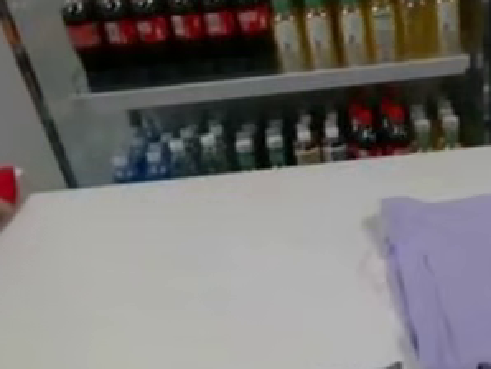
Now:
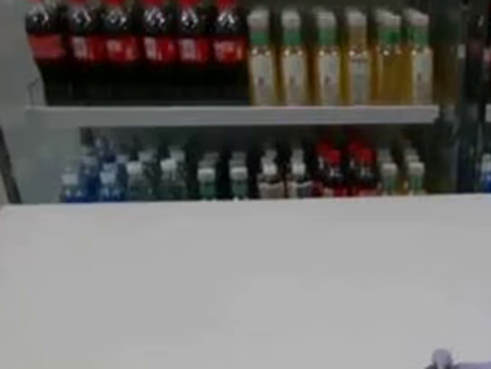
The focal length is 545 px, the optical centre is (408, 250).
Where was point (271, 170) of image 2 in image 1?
[305, 136]
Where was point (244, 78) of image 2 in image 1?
[271, 46]
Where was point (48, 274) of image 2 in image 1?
[62, 256]
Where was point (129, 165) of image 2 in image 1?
[172, 143]
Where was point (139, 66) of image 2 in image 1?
[170, 45]
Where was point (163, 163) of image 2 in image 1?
[203, 138]
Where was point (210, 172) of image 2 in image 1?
[247, 143]
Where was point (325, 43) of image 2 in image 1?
[347, 2]
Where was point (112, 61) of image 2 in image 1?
[144, 43]
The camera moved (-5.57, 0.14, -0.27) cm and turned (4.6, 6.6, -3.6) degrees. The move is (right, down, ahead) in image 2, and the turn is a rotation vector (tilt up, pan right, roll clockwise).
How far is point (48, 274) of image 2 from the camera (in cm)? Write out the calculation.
Match in image 1: (62, 256)
Lens distortion: small
With the camera's turn undone = (62, 256) rotated by (-4.6, -6.6, 3.6) degrees = (-36, 277)
Shift in x = -36 - 48 = -84 px
Pixels from centre = -36 - 408 = -444 px
Depth = (focal length × move right - pixels from centre × move ahead) / shift = (545 × (-5.57) - (-444) × (-0.27)) / (-84) = (-3035.65 - 119.88) / (-84) = -3155.53 / (-84) = 37.6 cm
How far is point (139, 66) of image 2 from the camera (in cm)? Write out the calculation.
Match in image 1: (170, 45)
Lens distortion: small
With the camera's turn undone = (170, 45) rotated by (-4.6, -6.6, 3.6) degrees = (112, 67)
Shift in x = 112 - 139 = -27 px
Pixels from centre = 112 - 408 = -296 px
Depth = (focal length × move right - pixels from centre × move ahead) / shift = (545 × (-5.57) - (-296) × (-0.27)) / (-27) = (-3035.65 - 79.92) / (-27) = -3115.57 / (-27) = 115.4 cm
